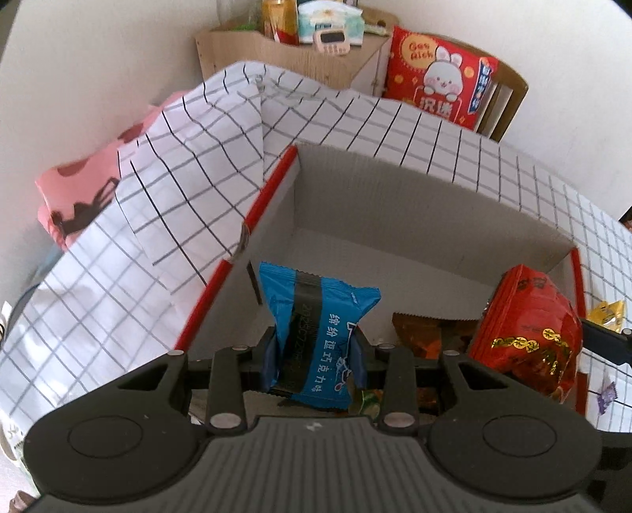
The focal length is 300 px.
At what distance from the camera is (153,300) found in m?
0.269

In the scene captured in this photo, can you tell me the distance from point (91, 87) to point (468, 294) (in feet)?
2.007

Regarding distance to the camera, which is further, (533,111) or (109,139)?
(533,111)

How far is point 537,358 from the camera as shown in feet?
0.363

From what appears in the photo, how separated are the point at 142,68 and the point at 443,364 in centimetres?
60.6

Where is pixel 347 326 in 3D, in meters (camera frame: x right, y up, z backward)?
(0.016, -0.029, -0.132)

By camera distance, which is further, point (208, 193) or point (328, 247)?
point (208, 193)

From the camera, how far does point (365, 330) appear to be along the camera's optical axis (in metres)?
0.261

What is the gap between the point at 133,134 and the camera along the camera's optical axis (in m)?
0.404

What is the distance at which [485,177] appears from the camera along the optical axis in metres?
0.374

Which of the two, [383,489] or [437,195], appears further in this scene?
[437,195]

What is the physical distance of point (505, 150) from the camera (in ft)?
1.356

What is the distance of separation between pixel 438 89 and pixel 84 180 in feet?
3.075

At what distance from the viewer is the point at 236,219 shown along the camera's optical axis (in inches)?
12.74

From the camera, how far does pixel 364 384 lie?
0.309 feet

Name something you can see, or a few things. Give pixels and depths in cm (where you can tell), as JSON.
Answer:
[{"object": "yellow snack", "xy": [606, 314]}, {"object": "orange-brown wrapper", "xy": [419, 336], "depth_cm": 22.7}, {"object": "open box", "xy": [395, 205], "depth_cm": 25.0}, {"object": "blue packet", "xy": [318, 336], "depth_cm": 13.1}]

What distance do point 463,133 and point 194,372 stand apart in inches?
20.40

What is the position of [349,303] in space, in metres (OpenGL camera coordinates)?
(0.017, -0.018, -0.132)
